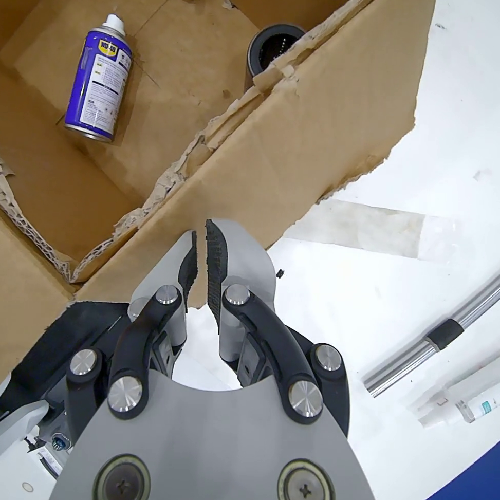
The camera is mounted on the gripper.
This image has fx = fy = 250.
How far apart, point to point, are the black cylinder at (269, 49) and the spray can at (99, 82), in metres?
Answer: 0.155
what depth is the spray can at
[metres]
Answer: 0.226
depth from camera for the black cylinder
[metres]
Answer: 0.188
